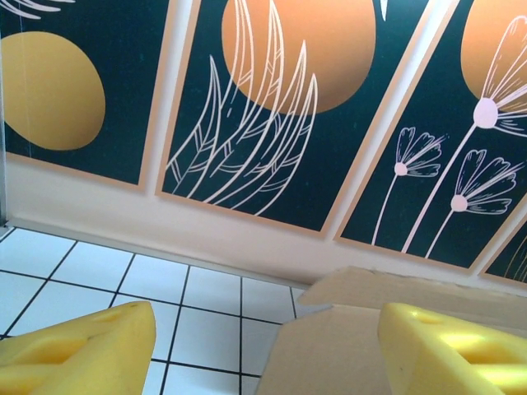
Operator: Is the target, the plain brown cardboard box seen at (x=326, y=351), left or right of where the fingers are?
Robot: right
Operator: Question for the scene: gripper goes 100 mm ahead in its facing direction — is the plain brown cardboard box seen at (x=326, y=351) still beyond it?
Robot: yep
